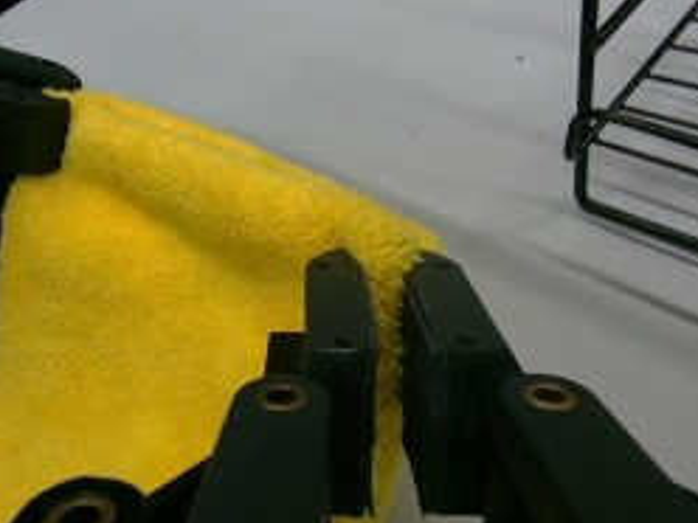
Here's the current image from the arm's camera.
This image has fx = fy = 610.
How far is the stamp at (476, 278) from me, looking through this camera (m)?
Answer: stamp not visible
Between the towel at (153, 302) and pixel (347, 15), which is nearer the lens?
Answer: the towel at (153, 302)
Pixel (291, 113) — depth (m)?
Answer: 0.298 m
